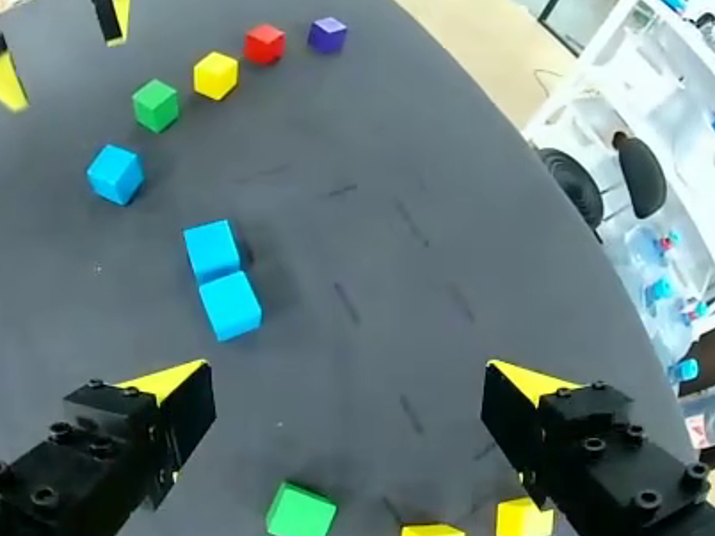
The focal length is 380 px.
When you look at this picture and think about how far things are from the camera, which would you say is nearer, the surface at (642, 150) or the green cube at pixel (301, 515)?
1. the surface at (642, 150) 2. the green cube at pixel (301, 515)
2

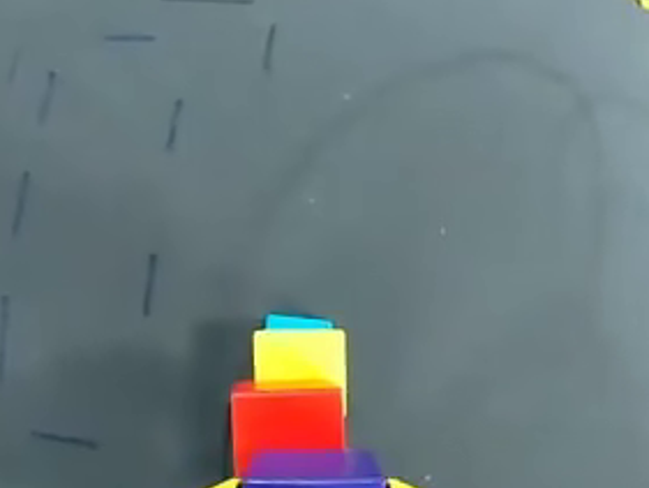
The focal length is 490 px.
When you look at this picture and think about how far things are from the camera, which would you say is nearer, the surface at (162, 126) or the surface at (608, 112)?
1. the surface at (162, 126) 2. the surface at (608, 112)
1

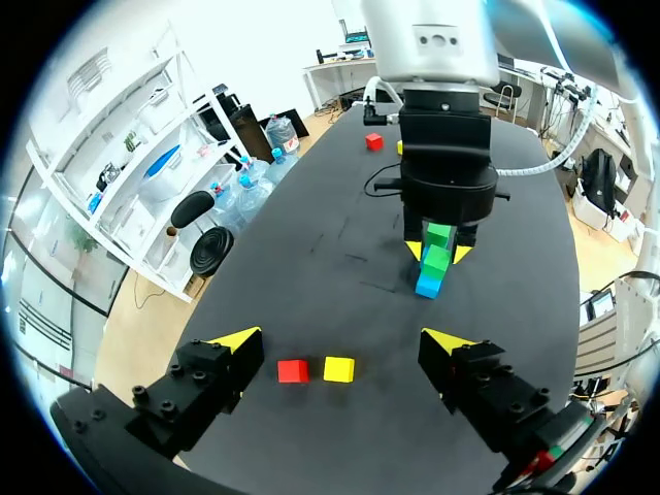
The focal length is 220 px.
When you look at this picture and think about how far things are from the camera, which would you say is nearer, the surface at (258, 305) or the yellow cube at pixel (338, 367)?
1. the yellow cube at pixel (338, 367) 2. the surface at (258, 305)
1

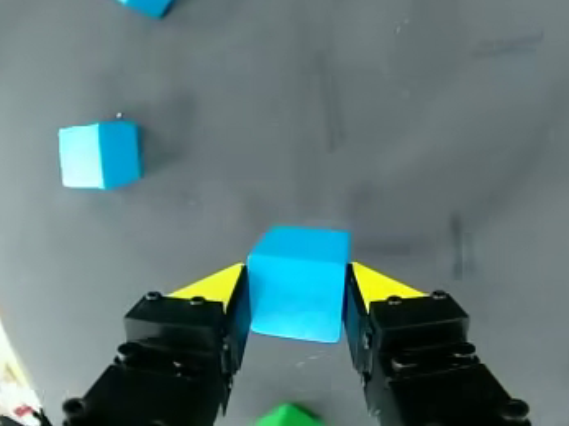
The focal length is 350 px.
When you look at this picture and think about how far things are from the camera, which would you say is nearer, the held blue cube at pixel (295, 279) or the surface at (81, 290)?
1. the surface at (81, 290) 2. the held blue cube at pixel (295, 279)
2

